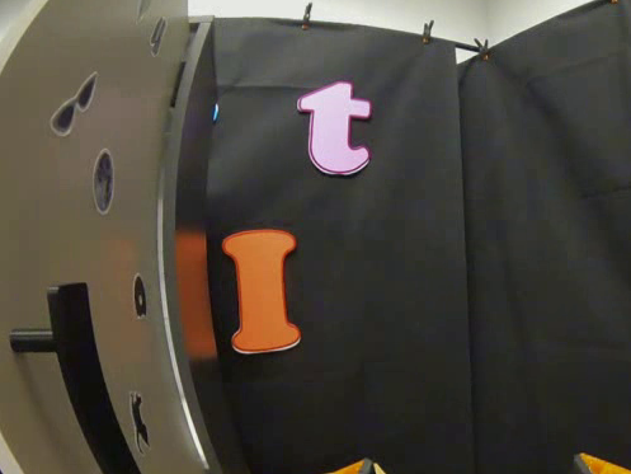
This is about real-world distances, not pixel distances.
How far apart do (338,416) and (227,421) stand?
388 millimetres

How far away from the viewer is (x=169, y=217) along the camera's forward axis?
45.2cm

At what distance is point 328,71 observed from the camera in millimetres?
1025

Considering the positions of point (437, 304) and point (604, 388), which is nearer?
point (604, 388)

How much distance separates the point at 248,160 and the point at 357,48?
18.74 inches

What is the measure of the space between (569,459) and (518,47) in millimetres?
1209

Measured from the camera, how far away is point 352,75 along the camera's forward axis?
104.1cm

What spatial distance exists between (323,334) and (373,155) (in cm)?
52.8

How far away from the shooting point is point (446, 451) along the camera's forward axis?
978 mm

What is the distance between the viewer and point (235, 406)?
906mm

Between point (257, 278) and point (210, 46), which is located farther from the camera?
point (257, 278)

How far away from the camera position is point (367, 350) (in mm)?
977

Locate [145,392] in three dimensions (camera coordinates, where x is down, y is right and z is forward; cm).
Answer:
(14.3, -16.6, 32.1)

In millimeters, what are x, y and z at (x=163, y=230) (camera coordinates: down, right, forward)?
(-12, -179, 448)

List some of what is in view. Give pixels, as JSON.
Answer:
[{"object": "cabinet door", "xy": [61, 233]}]

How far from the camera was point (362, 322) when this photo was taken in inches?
38.66

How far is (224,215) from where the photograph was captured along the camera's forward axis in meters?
0.936

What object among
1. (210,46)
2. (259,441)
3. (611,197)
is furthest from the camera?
(259,441)
